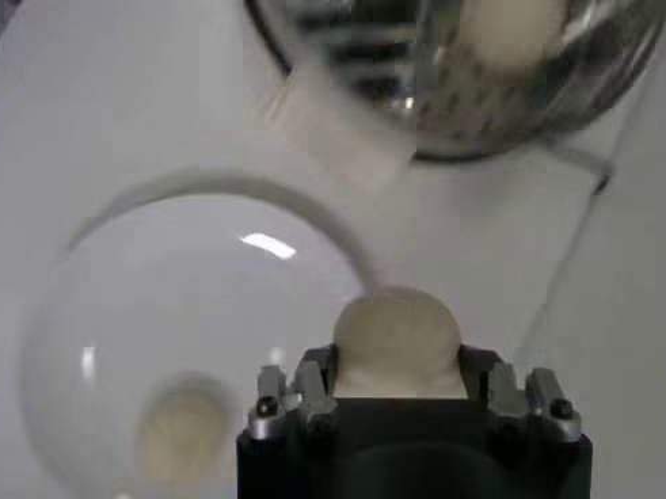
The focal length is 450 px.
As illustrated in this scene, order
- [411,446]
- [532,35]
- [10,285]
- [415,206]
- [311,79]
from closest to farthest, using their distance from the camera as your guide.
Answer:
[411,446], [311,79], [532,35], [10,285], [415,206]

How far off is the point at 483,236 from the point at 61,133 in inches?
16.83

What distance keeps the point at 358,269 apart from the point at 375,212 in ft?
0.206

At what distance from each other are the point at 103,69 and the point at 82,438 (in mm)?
326

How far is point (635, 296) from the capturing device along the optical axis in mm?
544

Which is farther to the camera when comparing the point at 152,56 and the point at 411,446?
the point at 152,56

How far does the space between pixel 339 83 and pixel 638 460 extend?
631mm

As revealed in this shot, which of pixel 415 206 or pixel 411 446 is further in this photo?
pixel 415 206

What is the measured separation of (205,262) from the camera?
1.417 feet

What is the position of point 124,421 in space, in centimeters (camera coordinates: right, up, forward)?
(-18.9, -15.7, 42.8)

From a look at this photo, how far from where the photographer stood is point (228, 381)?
0.447 meters

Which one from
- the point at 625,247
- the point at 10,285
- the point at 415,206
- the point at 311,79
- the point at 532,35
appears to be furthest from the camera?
the point at 625,247

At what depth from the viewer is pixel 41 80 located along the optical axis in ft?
1.336

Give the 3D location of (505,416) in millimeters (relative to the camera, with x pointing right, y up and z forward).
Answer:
(56, -55, 141)

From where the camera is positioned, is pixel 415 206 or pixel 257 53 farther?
pixel 415 206

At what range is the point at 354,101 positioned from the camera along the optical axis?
265 mm

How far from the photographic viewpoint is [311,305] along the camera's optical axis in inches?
17.95

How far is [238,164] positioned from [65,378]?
9.59 inches

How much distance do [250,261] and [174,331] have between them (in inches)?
3.74

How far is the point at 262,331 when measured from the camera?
450 millimetres

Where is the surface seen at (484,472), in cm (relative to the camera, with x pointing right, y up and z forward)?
(4.3, -6.4, 12.4)

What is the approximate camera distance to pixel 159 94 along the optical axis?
426 millimetres

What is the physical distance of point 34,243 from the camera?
0.412 meters
